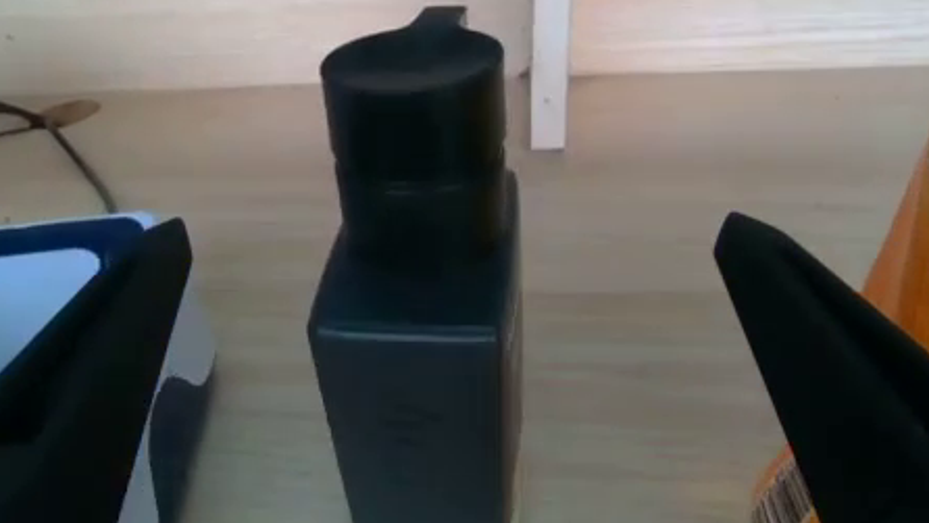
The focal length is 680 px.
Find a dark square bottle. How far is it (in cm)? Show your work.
Position in the image: (415, 392)
Edges: (313, 307), (517, 307)
Size in the image = 517 - 313 = 204 px
Actual size ~ 3.4 cm
Distance from the camera = focal length * actual size / size in the image = 680 * 3.4 / 204 = 11.3 cm
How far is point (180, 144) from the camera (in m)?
0.422
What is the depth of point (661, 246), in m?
0.278
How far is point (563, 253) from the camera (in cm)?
28.5
